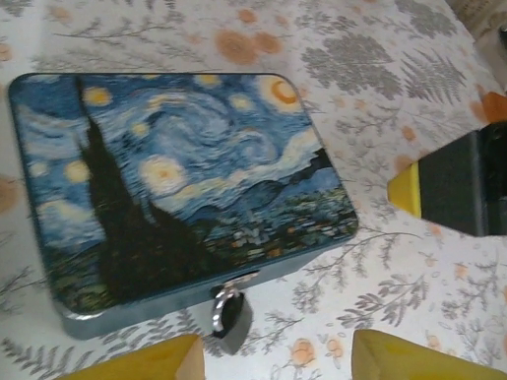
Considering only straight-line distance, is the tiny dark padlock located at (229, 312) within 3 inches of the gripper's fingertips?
No
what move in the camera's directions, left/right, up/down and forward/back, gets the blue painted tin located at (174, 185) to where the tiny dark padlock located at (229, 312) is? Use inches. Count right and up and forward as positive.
+1.0, -2.9, +1.2
